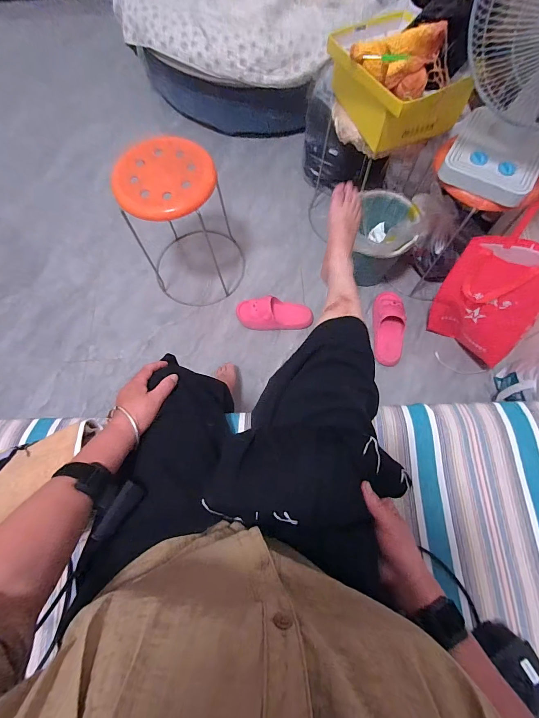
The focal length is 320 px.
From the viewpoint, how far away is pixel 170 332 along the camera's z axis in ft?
3.831

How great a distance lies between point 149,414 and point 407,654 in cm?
38.1

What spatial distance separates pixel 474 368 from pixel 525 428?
0.646m

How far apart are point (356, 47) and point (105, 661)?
3.725 ft

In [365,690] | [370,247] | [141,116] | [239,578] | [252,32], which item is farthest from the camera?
[141,116]

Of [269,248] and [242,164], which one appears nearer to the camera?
[269,248]

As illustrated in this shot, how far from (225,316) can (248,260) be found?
0.262 m

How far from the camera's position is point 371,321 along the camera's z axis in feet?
3.784

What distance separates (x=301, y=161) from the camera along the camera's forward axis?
1461mm

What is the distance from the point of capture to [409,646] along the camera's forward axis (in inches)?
8.44

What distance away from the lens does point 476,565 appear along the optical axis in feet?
1.562

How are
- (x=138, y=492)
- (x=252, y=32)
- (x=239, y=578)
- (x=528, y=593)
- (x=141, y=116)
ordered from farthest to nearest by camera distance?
(x=141, y=116)
(x=252, y=32)
(x=528, y=593)
(x=138, y=492)
(x=239, y=578)

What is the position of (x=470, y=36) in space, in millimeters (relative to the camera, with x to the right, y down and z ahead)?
(410, -658, 646)

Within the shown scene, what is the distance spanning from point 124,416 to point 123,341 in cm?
81.0

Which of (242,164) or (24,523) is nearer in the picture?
(24,523)

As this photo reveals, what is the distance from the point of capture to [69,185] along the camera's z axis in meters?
1.481

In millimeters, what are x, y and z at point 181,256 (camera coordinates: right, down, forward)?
(-366, -429, 1324)

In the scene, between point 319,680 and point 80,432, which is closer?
point 319,680

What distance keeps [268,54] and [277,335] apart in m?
1.123

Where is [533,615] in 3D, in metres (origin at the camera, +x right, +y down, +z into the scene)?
(0.380, 0.370, 0.457)

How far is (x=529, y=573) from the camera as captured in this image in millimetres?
467

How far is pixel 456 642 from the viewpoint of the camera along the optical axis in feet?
1.056

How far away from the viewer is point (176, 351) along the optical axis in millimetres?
1140
